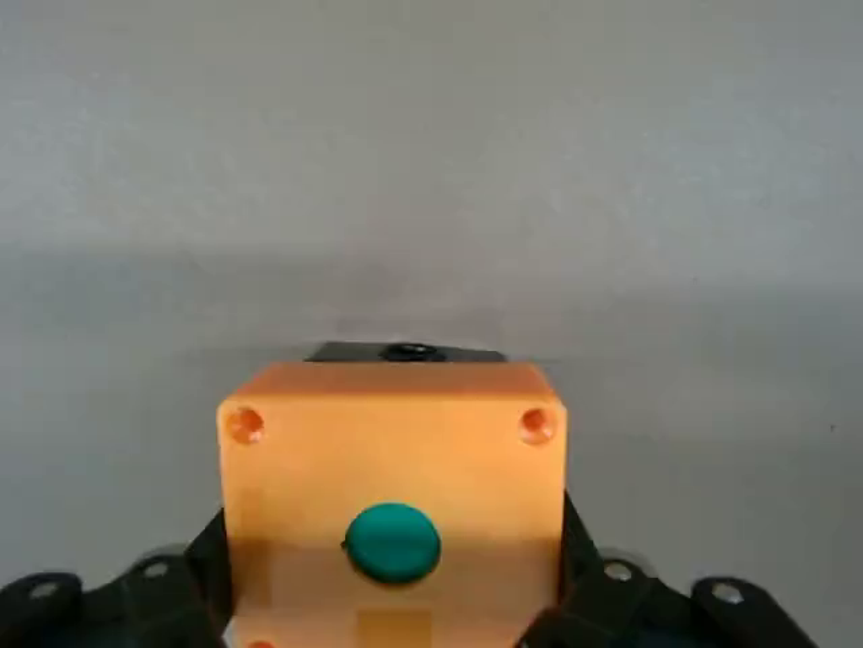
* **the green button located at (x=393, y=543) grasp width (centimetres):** 2.1
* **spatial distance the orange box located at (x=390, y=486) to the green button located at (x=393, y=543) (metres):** 0.013
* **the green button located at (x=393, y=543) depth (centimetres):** 11.8
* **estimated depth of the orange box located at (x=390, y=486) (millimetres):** 116
